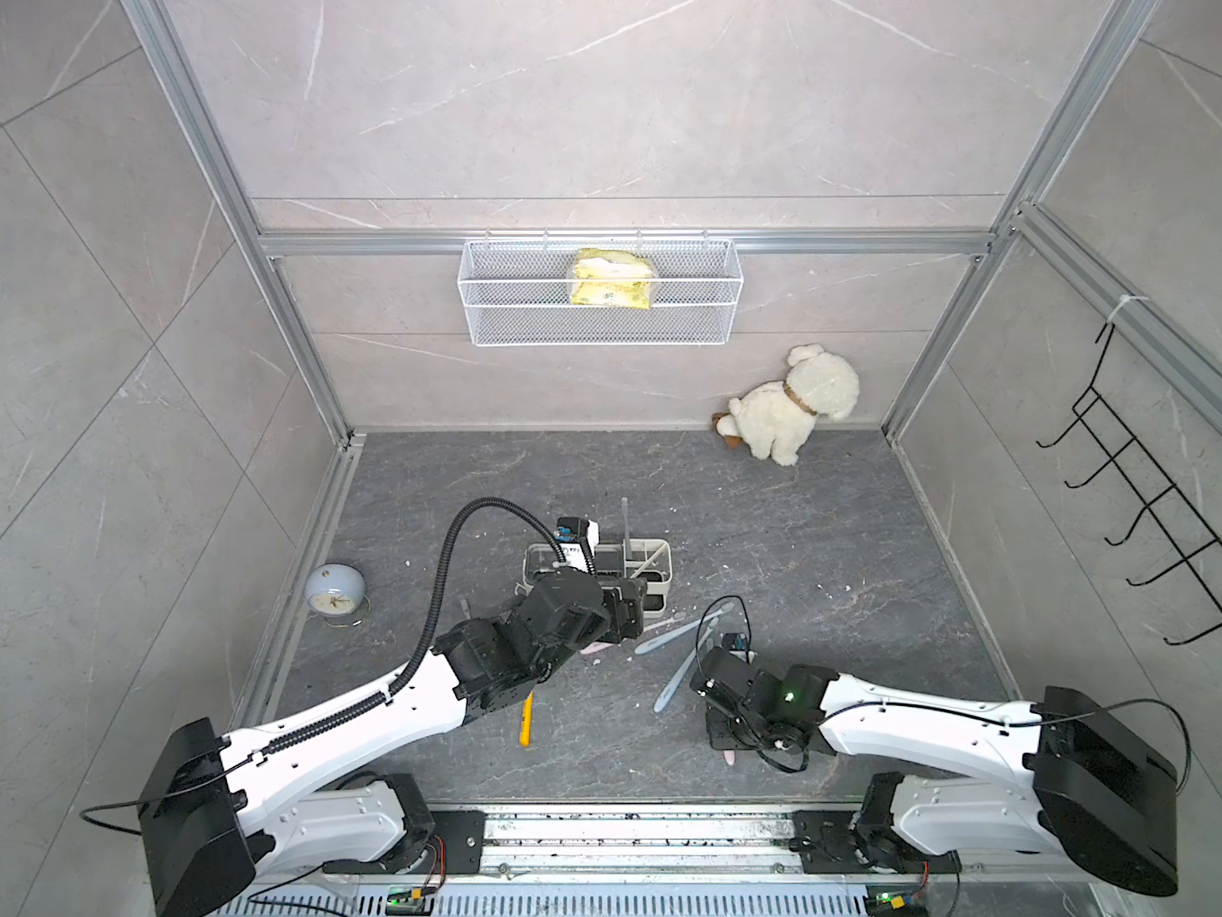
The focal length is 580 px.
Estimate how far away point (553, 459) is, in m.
1.194
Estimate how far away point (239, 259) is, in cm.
92.3
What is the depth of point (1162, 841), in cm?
42.1
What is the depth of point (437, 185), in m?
0.882
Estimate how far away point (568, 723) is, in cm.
85.2
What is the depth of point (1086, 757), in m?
0.473
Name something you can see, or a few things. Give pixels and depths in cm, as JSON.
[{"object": "white plush dog toy", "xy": [776, 419], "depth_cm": 111.3}, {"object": "yellow packet in basket", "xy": [604, 275], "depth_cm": 89.1}]
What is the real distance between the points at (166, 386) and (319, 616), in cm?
41.3
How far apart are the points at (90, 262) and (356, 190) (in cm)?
37.0
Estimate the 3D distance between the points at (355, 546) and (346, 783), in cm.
52.5
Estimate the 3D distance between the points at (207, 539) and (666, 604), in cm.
70.9
